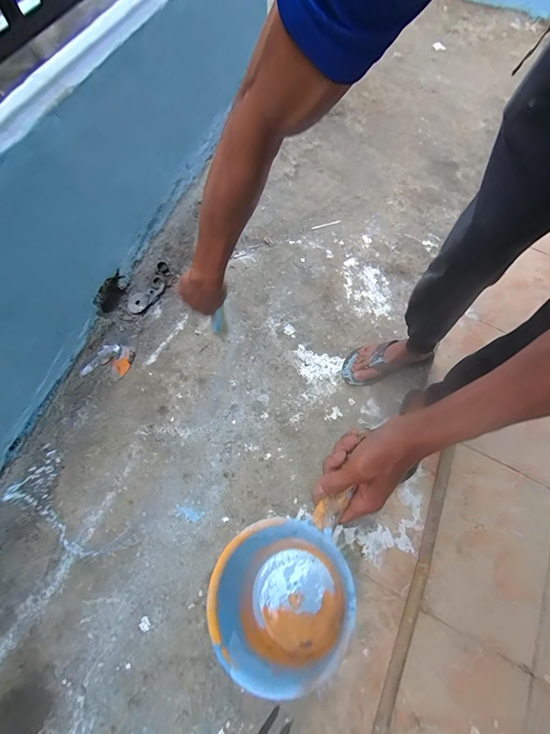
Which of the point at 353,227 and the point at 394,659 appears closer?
the point at 394,659

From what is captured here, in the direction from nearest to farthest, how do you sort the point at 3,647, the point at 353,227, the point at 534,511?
the point at 3,647 < the point at 534,511 < the point at 353,227

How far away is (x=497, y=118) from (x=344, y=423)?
4.864 ft

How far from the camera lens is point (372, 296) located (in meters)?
1.080

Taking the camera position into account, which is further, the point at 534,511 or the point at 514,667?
the point at 534,511

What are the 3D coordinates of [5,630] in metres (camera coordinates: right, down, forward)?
(-0.544, 0.531, 0.688)

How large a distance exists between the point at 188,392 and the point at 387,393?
1.787 feet

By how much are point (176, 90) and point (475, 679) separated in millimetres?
1686

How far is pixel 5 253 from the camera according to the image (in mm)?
691

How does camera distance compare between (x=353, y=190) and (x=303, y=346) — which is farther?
(x=353, y=190)

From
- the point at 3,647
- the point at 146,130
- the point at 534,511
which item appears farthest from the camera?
the point at 146,130

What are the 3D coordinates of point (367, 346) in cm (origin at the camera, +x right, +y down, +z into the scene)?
(26.8, -6.0, 98.7)

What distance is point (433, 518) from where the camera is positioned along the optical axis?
2.674 ft

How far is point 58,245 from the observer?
0.807 m

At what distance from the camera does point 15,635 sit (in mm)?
682

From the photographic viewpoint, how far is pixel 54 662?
668mm

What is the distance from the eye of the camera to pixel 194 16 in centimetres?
100.5

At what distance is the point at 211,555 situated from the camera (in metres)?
0.763

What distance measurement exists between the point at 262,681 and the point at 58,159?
0.953 m

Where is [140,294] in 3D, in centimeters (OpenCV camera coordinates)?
(-41.4, -22.3, 104.9)

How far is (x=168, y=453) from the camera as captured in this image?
0.851 m

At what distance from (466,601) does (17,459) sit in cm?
107.2

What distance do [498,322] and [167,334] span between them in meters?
0.999
